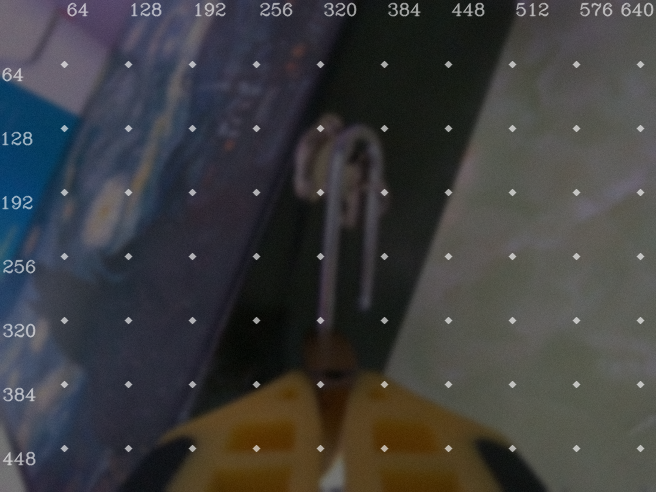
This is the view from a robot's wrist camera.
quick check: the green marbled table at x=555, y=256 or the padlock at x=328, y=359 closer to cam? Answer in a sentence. The padlock is nearer.
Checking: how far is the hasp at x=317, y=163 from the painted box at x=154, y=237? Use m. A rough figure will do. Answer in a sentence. I'd say 0.06 m.
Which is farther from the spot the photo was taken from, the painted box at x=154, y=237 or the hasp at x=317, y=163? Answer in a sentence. That would be the painted box.
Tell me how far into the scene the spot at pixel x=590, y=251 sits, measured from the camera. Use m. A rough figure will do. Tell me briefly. About 0.13 m.
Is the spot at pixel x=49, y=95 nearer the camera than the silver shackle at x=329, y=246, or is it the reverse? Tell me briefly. Going with the silver shackle at x=329, y=246.
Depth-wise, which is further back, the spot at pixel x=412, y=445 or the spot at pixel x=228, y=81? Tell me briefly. Farther: the spot at pixel x=228, y=81
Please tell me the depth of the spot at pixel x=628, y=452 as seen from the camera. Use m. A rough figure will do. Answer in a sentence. The camera is 0.11 m from the spot at pixel x=628, y=452.
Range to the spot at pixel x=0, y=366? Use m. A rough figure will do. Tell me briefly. Looks like 0.17 m.
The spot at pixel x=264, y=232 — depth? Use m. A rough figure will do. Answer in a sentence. It's about 0.10 m away.
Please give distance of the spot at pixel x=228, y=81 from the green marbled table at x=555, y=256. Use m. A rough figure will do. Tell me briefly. approx 0.12 m
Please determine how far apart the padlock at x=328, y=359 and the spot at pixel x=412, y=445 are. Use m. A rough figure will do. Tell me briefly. Close to 0.03 m.
